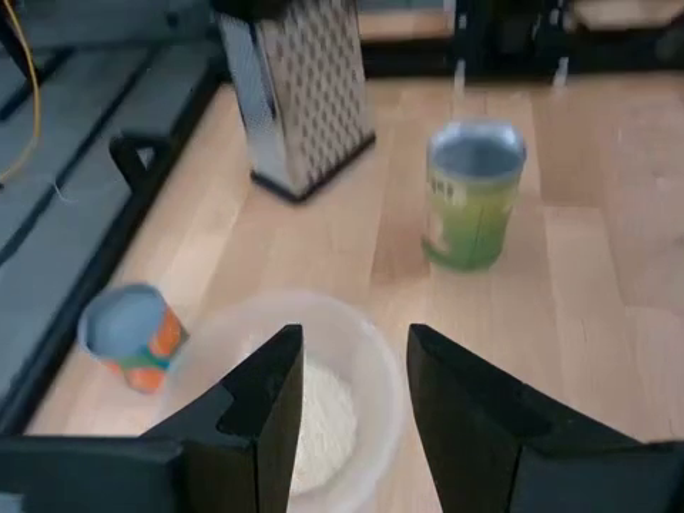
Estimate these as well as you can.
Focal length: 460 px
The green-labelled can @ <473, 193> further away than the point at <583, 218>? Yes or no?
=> no
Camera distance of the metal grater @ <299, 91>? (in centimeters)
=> In this image, the depth of the metal grater @ <299, 91> is roughly 39.1 centimetres.
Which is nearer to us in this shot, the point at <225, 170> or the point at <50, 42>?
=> Between the point at <50, 42> and the point at <225, 170>, the nearer to the camera turns out to be the point at <225, 170>.
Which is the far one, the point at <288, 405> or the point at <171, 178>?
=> From the camera's viewpoint, the farther of the point at <288, 405> and the point at <171, 178> is the point at <171, 178>.
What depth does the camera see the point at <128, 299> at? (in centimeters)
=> The depth of the point at <128, 299> is 33.3 centimetres.
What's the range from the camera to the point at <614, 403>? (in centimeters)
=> The depth of the point at <614, 403> is 30.7 centimetres.
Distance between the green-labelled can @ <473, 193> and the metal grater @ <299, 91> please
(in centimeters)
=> Measured in 3D, the distance from the green-labelled can @ <473, 193> to the metal grater @ <299, 91> is 17.5 centimetres.
